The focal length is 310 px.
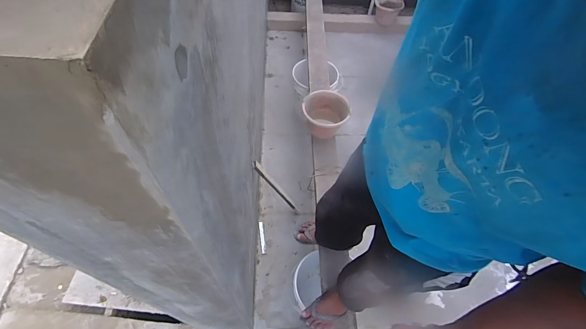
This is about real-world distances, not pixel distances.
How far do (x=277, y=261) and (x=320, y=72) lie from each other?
1.084 m

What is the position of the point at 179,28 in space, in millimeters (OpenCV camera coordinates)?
(-108, -130, 294)

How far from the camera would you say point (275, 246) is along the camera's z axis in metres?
1.602

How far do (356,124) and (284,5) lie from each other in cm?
128.0

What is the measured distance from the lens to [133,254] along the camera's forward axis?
1.351 feet

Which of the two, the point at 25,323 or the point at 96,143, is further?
the point at 25,323

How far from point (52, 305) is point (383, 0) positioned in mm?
2847

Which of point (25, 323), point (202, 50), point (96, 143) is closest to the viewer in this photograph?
point (96, 143)

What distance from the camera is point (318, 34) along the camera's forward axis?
1951 millimetres

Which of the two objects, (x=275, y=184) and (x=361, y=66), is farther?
(x=361, y=66)

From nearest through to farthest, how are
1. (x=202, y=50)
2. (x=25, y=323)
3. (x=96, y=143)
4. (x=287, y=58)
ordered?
(x=96, y=143) < (x=202, y=50) < (x=25, y=323) < (x=287, y=58)

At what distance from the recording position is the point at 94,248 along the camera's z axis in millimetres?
389

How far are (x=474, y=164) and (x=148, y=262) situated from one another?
433 mm

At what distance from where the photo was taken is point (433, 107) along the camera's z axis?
285mm

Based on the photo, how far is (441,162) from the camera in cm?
31.1

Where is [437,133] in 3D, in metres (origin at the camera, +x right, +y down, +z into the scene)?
(0.145, -0.032, 0.310)

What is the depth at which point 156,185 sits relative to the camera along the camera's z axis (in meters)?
0.257

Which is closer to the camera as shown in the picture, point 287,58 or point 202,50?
point 202,50

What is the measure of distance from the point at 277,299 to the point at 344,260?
0.438 meters

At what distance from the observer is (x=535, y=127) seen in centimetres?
20.2

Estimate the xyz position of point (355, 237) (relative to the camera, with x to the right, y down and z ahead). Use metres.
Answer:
(0.222, 0.260, 1.092)

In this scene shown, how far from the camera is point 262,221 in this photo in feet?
5.475

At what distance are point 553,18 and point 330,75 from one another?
5.613 ft
